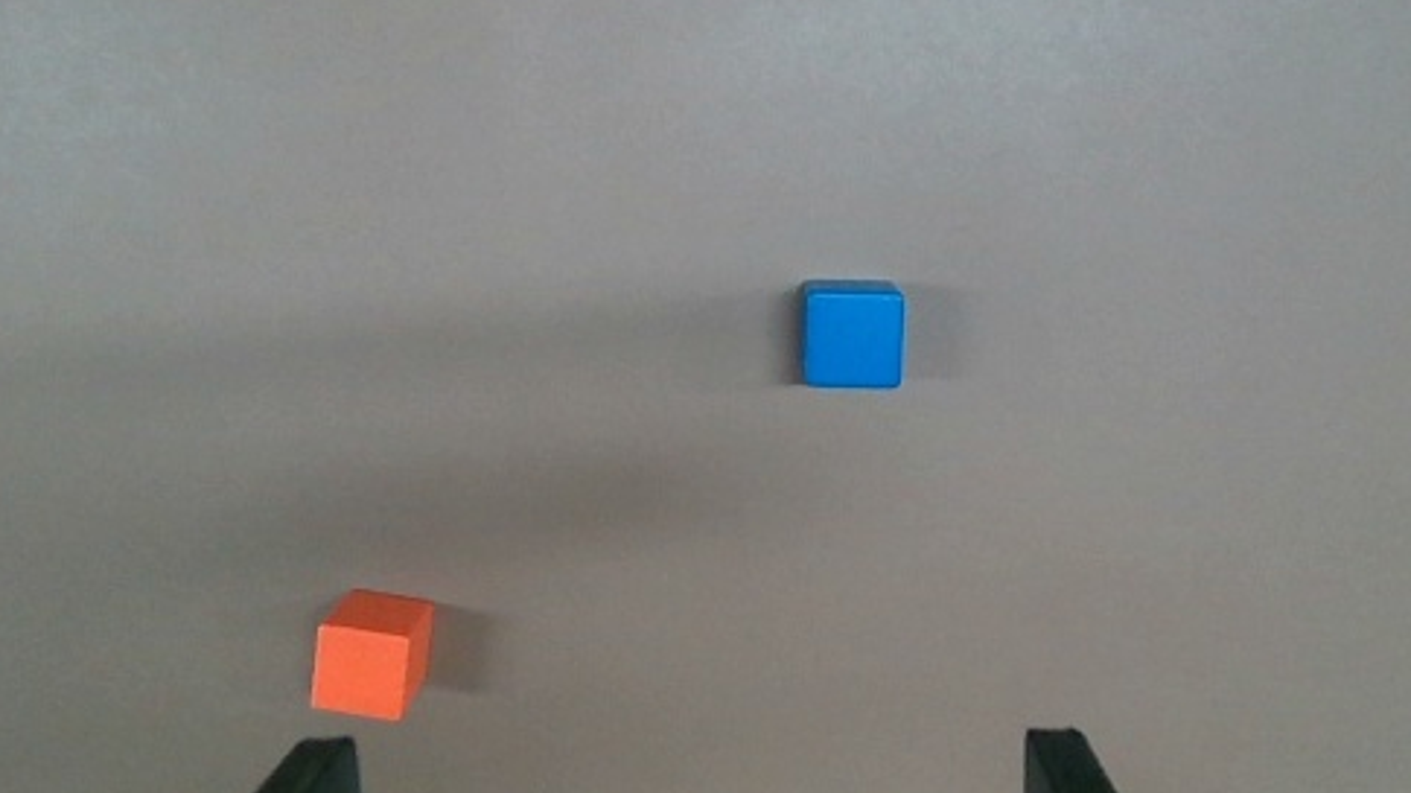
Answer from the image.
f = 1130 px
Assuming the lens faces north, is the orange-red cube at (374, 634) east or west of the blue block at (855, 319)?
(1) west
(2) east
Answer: 1
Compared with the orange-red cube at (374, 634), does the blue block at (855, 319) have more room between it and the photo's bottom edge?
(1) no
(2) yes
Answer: 2
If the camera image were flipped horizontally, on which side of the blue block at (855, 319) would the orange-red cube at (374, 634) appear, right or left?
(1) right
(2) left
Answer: 1
